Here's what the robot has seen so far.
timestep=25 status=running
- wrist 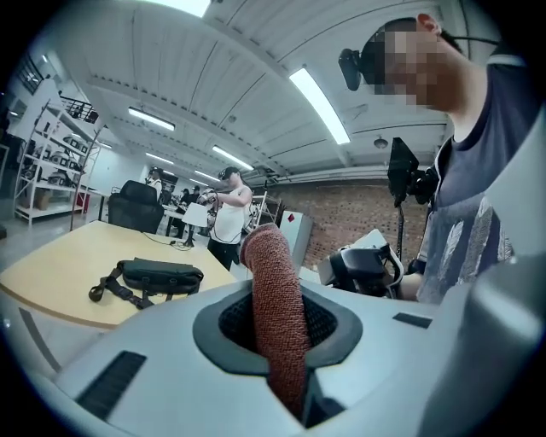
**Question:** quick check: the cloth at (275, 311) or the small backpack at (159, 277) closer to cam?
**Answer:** the cloth

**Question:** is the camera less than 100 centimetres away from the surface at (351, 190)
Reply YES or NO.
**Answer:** NO

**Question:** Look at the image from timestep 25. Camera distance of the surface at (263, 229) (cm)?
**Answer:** about 11.2 centimetres

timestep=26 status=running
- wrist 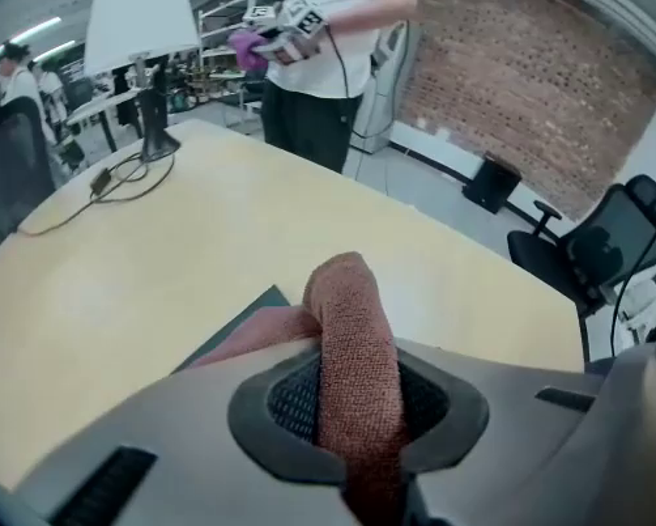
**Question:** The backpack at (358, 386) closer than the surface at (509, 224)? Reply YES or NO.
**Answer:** YES

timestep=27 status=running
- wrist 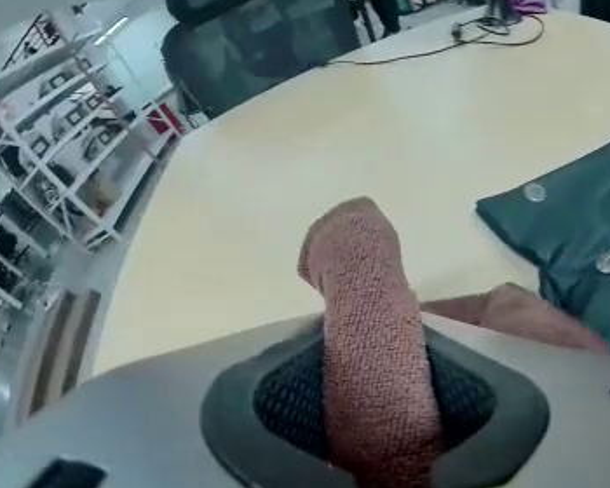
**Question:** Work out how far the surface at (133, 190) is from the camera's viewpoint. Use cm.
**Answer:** about 275.4 centimetres

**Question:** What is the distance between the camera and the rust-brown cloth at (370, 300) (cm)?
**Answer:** about 8.9 centimetres

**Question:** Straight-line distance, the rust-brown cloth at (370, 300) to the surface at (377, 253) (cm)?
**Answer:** about 1.8 centimetres

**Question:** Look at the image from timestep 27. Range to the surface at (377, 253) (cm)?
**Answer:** about 9.7 centimetres

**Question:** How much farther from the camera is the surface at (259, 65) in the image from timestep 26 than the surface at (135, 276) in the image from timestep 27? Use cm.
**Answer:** 132.8 centimetres

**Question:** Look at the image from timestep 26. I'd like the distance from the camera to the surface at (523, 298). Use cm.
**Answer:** about 19.0 centimetres

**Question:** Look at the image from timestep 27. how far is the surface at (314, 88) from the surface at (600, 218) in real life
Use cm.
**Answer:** about 52.1 centimetres

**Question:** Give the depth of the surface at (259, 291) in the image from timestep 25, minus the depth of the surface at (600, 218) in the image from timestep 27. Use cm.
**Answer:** -3.3 centimetres

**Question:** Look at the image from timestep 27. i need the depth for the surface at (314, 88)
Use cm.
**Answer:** about 48.2 centimetres

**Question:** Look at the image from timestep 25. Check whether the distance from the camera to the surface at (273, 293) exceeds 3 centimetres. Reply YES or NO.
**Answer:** YES

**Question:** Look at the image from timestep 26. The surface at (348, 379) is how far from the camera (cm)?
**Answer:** about 7.1 centimetres

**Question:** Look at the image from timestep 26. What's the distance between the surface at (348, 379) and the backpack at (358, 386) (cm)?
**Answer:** about 0.5 centimetres

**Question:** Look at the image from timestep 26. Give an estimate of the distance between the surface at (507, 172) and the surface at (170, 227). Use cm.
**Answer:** about 232.4 centimetres

